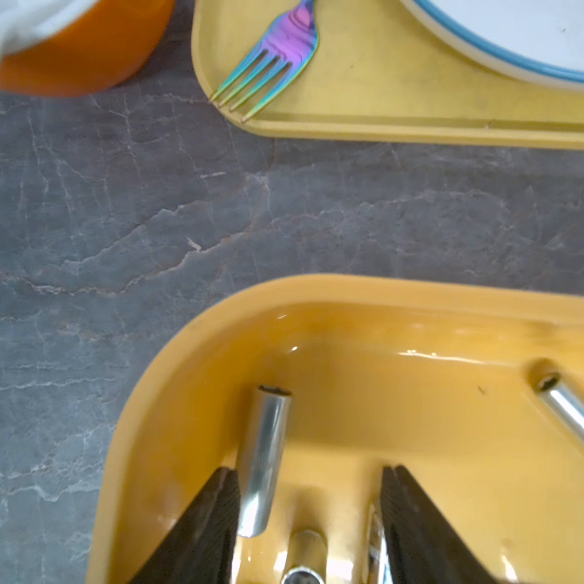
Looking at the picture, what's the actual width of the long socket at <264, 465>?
Somewhere near 0.6 inches.

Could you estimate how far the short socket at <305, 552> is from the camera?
Looks like 4.7 inches.

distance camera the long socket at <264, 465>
Roughly 4.7 inches.

